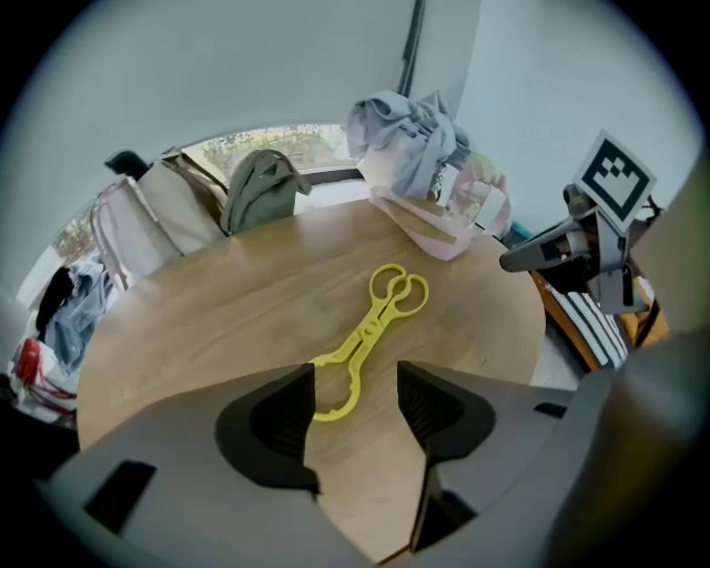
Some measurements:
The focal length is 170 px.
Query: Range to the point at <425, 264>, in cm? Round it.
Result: 27 centimetres.
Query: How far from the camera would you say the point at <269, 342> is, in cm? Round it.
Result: 17 centimetres.
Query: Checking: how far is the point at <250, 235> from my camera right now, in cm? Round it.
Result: 29 centimetres.
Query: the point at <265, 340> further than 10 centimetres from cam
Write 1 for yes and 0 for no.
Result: 1
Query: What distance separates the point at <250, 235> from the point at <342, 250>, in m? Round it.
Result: 0.18 metres.
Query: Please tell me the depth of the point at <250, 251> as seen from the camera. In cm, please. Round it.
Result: 26 centimetres.
